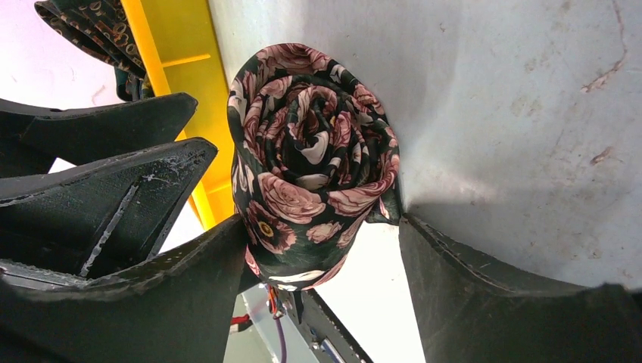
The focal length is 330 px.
**Question:** Which way must the black rose-printed fabric necktie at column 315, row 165 move to reach the yellow tray at column 172, row 26, left or right?
**Answer:** left

**Question:** The yellow tray at column 172, row 26 doesn't move. Which direction in the frame, up or down, does the black rose-printed fabric necktie have to travel to reach it?
**Answer:** up

**Question:** The yellow tray at column 172, row 26 doesn't move, so does the black rose-printed fabric necktie have to travel farther from the camera or closer to the camera to get to it?
**Answer:** farther

